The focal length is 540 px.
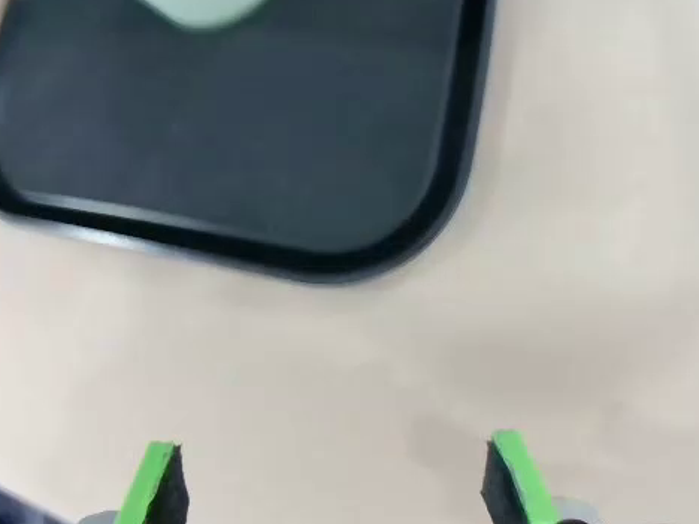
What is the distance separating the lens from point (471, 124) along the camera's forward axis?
0.208 meters

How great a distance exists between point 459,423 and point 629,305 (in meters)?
0.090

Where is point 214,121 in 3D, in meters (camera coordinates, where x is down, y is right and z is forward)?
(-0.064, -0.061, 0.235)

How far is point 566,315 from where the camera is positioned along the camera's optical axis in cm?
21.5

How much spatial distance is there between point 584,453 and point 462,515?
0.062m

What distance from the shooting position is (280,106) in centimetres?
23.1

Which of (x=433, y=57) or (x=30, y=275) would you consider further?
(x=30, y=275)

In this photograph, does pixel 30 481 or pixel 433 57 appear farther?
pixel 30 481

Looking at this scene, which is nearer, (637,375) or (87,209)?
(637,375)

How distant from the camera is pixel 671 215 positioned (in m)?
0.209

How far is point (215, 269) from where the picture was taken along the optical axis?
236 mm

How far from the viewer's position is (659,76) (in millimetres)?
211

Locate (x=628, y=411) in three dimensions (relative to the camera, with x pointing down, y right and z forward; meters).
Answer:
(0.064, 0.123, 0.210)

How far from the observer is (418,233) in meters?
0.211

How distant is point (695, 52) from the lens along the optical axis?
209 millimetres

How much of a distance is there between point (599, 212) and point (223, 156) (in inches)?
6.52

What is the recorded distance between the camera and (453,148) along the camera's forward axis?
0.215 metres

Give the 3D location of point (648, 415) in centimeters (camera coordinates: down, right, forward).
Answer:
(6.6, 13.4, 20.9)

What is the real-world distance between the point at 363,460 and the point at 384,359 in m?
0.047

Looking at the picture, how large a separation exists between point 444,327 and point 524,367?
3.9 cm

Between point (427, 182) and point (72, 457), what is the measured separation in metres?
0.225
